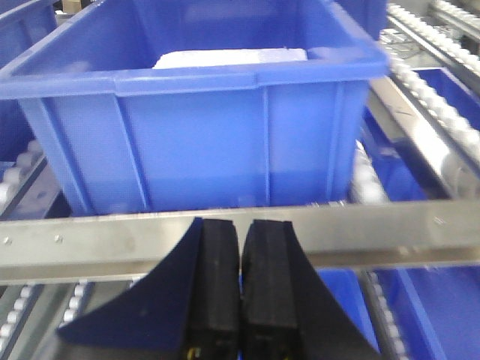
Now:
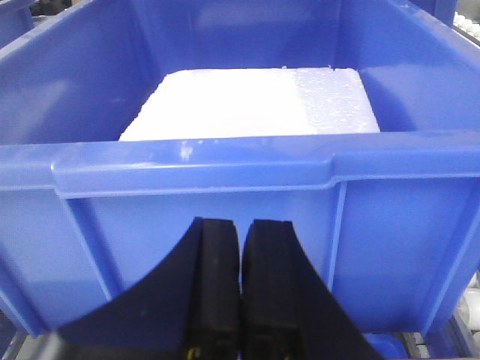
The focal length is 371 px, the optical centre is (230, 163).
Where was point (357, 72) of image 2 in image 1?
[305, 51]
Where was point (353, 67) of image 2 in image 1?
[303, 47]
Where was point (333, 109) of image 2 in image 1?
hidden
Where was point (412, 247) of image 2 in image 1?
[313, 136]
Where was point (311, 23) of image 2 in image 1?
[274, 17]
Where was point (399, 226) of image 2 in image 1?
[302, 121]
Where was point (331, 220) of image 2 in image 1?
[264, 117]
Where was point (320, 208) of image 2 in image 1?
[257, 109]
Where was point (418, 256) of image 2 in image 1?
[317, 142]
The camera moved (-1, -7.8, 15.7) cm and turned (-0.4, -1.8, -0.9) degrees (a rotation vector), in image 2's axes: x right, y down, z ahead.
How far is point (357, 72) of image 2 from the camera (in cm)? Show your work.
Match in image 1: (305, 51)
Lens distortion: small
Corrected for the turn = (305, 51) rotated by (0.4, 1.8, 0.9) degrees = (319, 49)
Parallax in x = 319 - 357 = -38 px
Pixels from centre = 319 - 230 = 89 px
Depth = (focal length * move right - pixels from centre * move ahead) / parallax = (371 * (-1) - 89 * 15.7) / (-38) = (-371 - 1397.3) / (-38) = -1768.3 / (-38) = 46.5 cm
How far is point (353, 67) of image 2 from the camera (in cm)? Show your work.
Match in image 1: (303, 47)
Lens distortion: small
Corrected for the turn = (303, 47) rotated by (0.4, 1.8, 0.9) degrees = (317, 45)
Parallax in x = 317 - 353 = -36 px
Pixels from centre = 317 - 230 = 87 px
Depth = (focal length * move right - pixels from centre * move ahead) / parallax = (371 * (-1) - 87 * 15.7) / (-36) = (-371 - 1365.9) / (-36) = -1736.9 / (-36) = 48.2 cm
